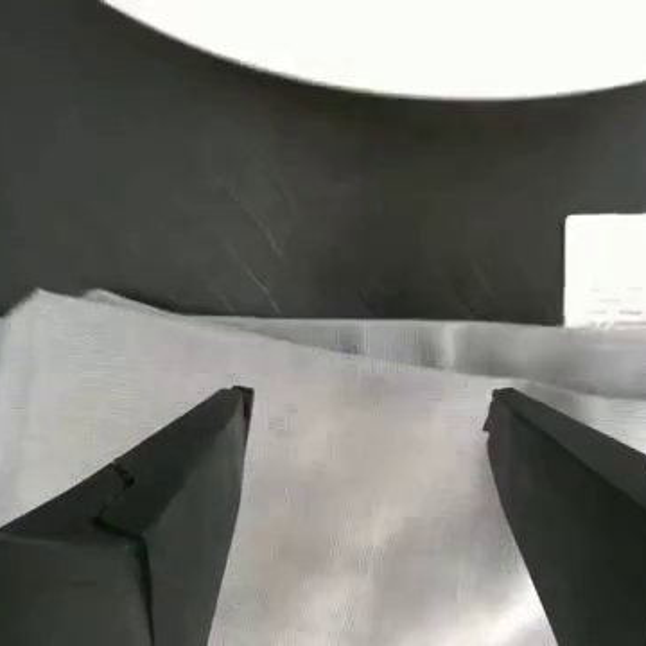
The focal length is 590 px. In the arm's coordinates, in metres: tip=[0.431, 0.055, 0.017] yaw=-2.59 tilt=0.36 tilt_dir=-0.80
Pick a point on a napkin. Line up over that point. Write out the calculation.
Napkin: at (365, 521)
Spot straight below the gripper: (380, 410)
Gap right in the picture ≈ -0.003 m
Gap up in the picture ≈ -0.024 m
Picture right, in the arm's axes = (cos(yaw), sin(yaw)) = (cos(-2.59), sin(-2.59)) = (-0.852, -0.524)
Picture up, in the arm's axes = (-sin(yaw), cos(yaw)) = (0.524, -0.852)
Move = gap right · picture right + gap up · picture up = -0.003 · (-0.852, -0.524) + (-0.024) · (0.524, -0.852) = (-0.010, 0.022) m
Target = tip + move = (0.431, 0.055) + (-0.010, 0.022) = (0.421, 0.077) m
Distance to move = √((-0.010)² + 0.022²) = 0.024 m
Lined up already (within 0.02 m)? 0.024 ≥ 0.02, so no
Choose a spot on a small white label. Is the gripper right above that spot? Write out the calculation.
Small white label: at (625, 271)
Spot straight below the gripper: (380, 410)
Gap right in the picture ≈ 0.053 m
Gap up in the picture ≈ 0.029 m
Picture right, in the arm's axes = (cos(yaw), sin(yaw)) = (cos(-2.59), sin(-2.59)) = (-0.852, -0.524)
Picture up, in the arm's axes = (-sin(yaw), cos(yaw)) = (0.524, -0.852)
Move = gap right · picture right + gap up · picture up = 0.053 · (-0.852, -0.524) + 0.029 · (0.524, -0.852) = (-0.030, -0.052) m
Target = tip + move = (0.431, 0.055) + (-0.030, -0.052) = (0.401, 0.003) m
Distance to move = √((-0.030)² + (-0.052)²) = 0.060 m
Lined up (within 0.02 m)? 0.060 ≥ 0.02, so no
